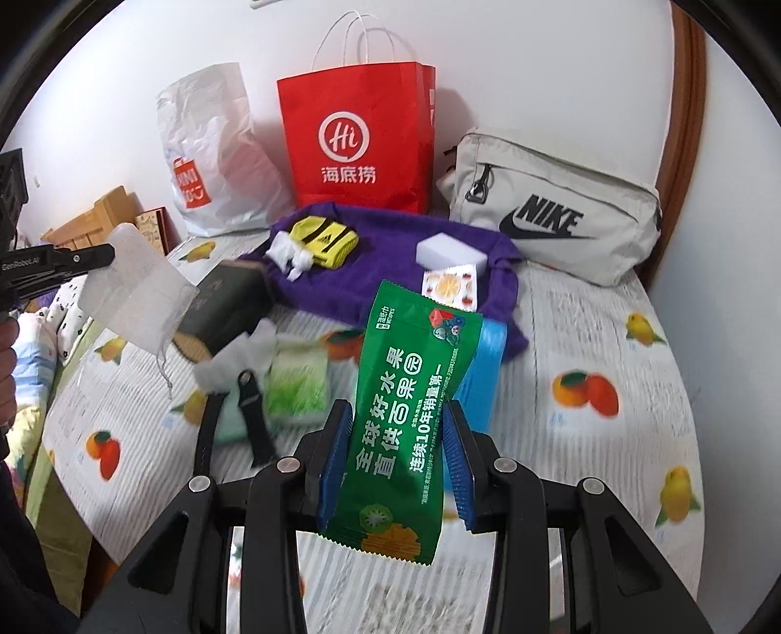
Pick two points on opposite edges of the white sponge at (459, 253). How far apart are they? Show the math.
Physical size ≈ 9.1 cm
Edge pixels: (416, 249), (486, 257)
Size in pixels = √((486 − 416)² + (257 − 249)²) = 70 px
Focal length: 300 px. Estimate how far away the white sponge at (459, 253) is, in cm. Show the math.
Depth = focal length × physical size ÷ size in pixels = 300 × 9.1 ÷ 70 = 39.0 cm
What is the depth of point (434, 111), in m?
0.396
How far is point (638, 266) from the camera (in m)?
0.487
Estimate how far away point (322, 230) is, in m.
0.428
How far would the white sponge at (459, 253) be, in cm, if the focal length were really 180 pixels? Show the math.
Depth = focal length × physical size ÷ size in pixels = 180 × 9.1 ÷ 70 = 23.4 cm
